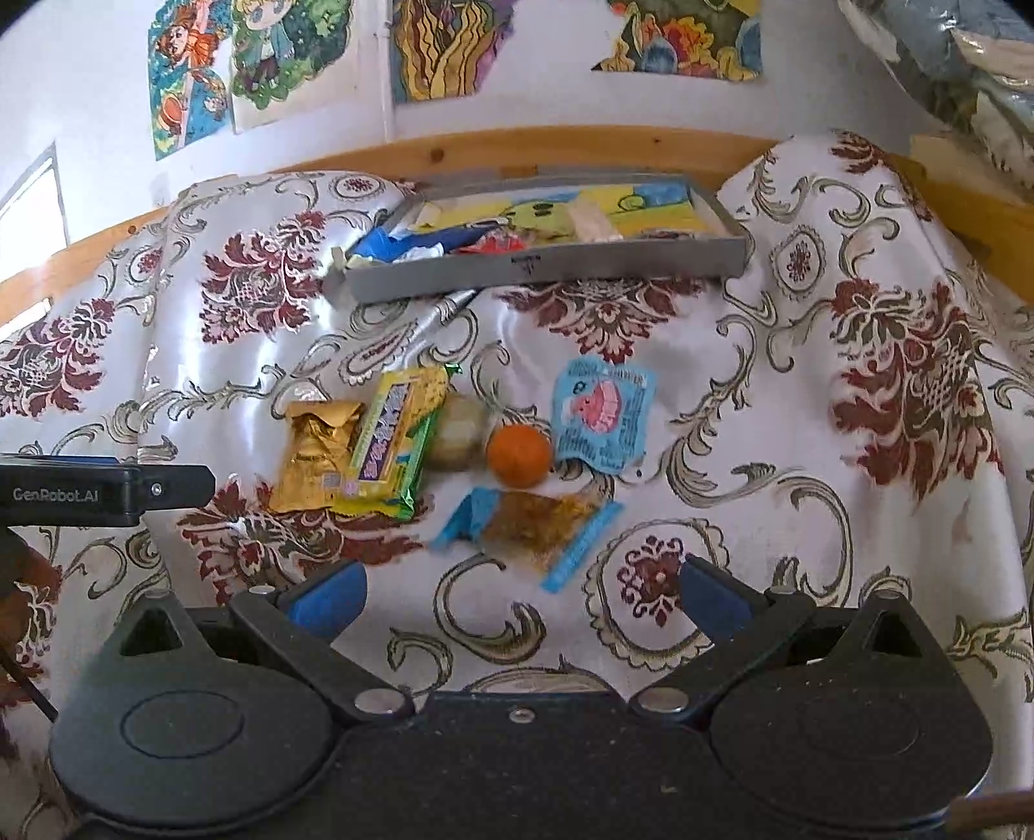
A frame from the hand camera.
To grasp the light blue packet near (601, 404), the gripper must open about 2.4 in.
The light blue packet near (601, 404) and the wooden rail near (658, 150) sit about 16.3 in from each other.
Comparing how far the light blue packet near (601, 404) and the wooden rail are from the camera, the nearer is the light blue packet.
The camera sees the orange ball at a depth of 10.8 in.
